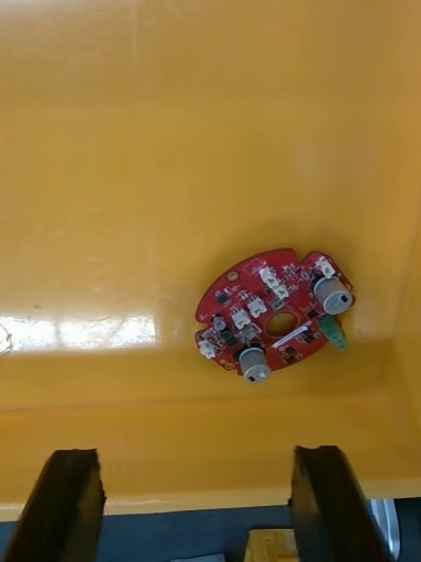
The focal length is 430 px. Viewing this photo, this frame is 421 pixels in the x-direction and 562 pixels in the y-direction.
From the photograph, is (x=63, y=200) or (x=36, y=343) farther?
(x=36, y=343)

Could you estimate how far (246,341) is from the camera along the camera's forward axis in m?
0.26

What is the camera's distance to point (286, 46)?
19.1cm

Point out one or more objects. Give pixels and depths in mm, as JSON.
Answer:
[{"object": "board", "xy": [273, 313], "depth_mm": 251}]

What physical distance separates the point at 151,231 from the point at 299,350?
119 mm

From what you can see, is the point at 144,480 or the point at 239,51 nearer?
the point at 239,51

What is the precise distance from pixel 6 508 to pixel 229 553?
6.486 ft

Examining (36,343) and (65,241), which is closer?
(65,241)

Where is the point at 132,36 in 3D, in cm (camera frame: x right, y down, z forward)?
(-3.4, -10.8, 18.3)

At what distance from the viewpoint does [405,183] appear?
0.23 meters

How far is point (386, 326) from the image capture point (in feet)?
0.90

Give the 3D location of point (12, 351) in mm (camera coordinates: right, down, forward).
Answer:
(-121, 43, 262)

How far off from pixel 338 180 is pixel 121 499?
207 millimetres

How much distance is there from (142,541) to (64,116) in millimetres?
1994

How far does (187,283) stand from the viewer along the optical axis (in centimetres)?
24.8

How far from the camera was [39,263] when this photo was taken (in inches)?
9.22

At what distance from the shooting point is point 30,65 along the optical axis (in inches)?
7.29

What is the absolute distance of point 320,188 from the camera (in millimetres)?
226
